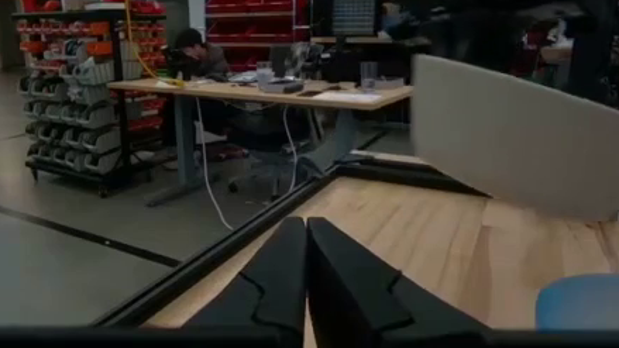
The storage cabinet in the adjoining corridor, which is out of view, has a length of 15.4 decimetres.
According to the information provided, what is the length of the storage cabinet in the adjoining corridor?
The storage cabinet is stated to be 15.4 decimetres long.

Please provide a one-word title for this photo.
Workshop

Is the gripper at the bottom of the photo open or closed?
The gripper appears to be closed, as its two black fingers meet.

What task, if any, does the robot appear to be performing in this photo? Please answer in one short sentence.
The specific task is unclear, as the gripper is not visibly holding anything above the wooden surface.

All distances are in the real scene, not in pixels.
Give an estimate of the distance between the spot at pixel (72, 238) and the spot at pixel (171, 143).
1.28 metres

